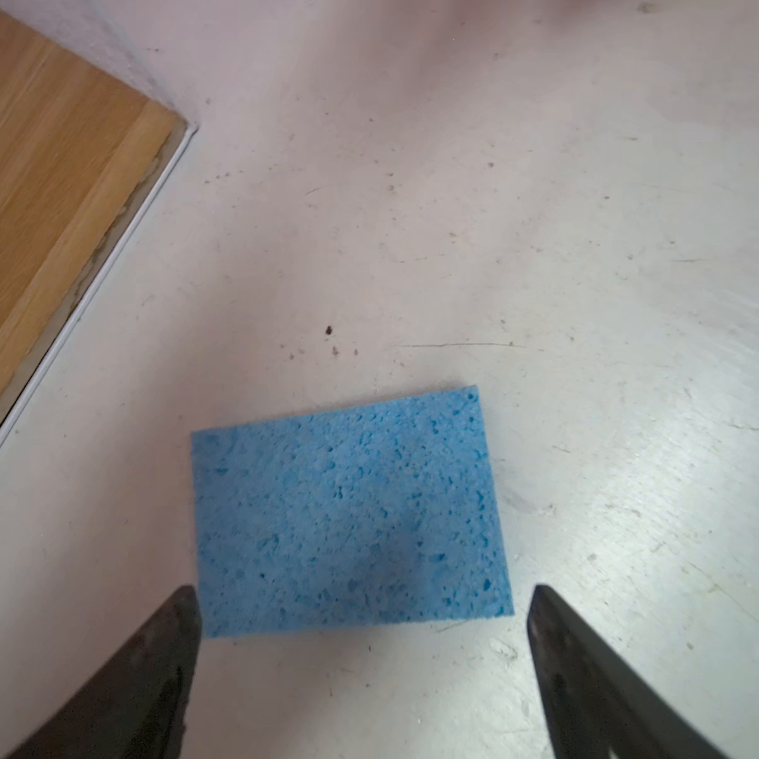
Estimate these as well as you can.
The blue sponge lies roughly 7.3 cm from the fingertips.
